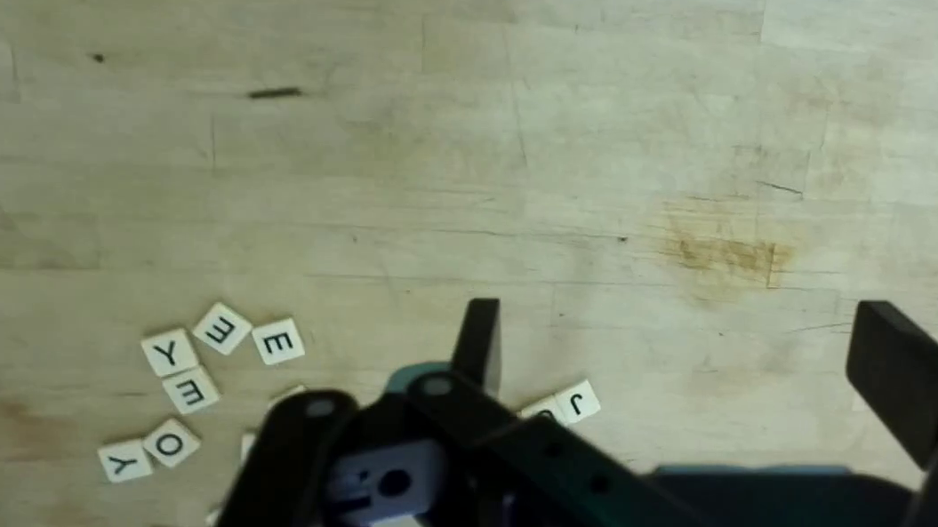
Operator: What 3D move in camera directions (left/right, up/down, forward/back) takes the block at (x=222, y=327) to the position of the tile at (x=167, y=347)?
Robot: Left 0.9 in, down 0.4 in, back 0.1 in
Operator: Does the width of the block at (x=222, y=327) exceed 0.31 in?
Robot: Yes
